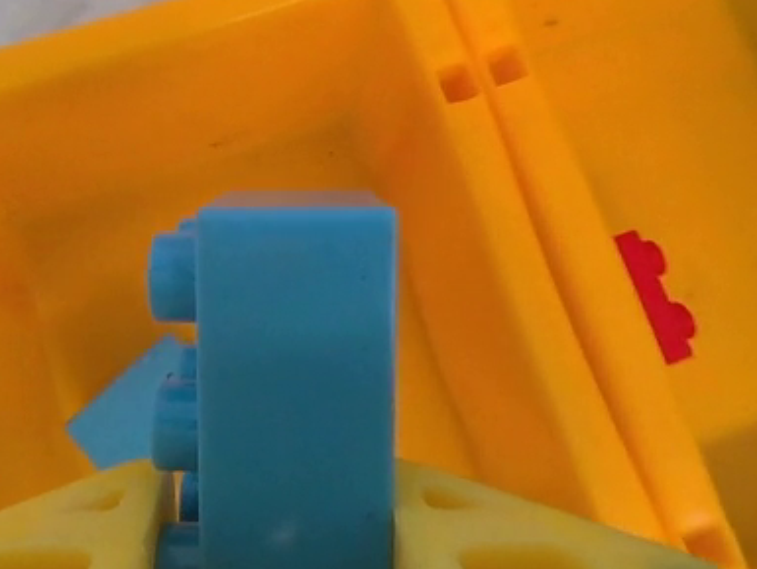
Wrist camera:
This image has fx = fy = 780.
(1) To reach the blue lego brick located at (113, 428), does the end orange bin located at (681, 18) need to go left or right, judging by the image?
Solution: Left.
(2) The blue lego brick located at (113, 428) won't move. To reach it, does the end orange bin located at (681, 18) go up or down in the image?
Solution: Down.
